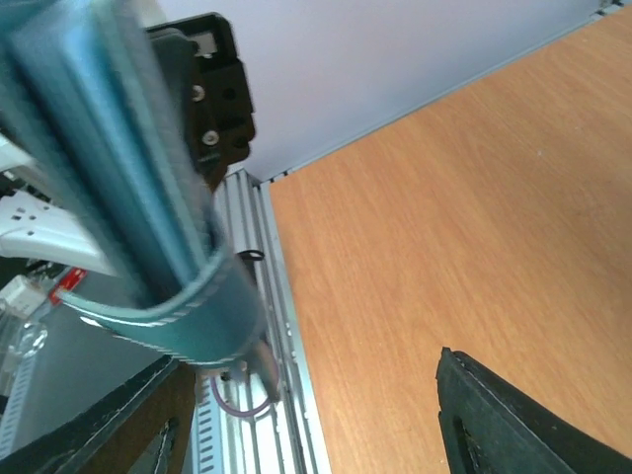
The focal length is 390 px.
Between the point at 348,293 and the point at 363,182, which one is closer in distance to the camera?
the point at 348,293

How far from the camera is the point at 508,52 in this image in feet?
2.303

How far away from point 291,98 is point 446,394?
0.654 m

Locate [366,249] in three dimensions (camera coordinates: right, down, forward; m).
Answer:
(0.076, 0.021, 0.550)

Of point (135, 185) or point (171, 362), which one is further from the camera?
point (171, 362)

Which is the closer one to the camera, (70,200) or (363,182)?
(70,200)

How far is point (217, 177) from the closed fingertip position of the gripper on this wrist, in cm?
11.0

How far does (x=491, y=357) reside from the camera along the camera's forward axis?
1.333 ft

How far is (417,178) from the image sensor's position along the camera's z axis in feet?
1.923

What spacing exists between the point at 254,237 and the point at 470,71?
49.9cm

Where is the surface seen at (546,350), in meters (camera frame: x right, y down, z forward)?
(0.236, 0.118, 0.390)

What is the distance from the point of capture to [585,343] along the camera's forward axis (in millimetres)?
379

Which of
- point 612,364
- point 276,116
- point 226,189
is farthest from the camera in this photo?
point 226,189

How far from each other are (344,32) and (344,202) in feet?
0.896

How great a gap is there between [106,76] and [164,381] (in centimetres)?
5.6

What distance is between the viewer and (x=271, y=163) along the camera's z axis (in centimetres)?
76.7

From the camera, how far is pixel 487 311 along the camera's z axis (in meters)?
0.434

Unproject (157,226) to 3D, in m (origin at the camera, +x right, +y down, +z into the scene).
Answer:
(-0.026, -0.001, 0.066)

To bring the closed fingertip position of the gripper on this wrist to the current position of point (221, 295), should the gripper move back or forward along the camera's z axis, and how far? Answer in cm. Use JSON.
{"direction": "back", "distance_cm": 2.3}

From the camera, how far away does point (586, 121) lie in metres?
0.521

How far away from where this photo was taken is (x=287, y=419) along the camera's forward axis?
45.7cm

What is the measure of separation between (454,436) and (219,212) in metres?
0.684

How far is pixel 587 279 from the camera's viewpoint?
1.347 ft

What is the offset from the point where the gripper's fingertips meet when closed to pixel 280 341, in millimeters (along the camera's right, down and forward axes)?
(-44, 110, 427)

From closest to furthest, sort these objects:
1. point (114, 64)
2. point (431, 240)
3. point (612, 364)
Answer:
point (114, 64)
point (612, 364)
point (431, 240)

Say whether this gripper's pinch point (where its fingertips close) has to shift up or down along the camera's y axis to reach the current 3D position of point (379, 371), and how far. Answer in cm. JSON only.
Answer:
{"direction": "down", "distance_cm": 12.5}

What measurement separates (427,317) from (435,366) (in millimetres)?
58
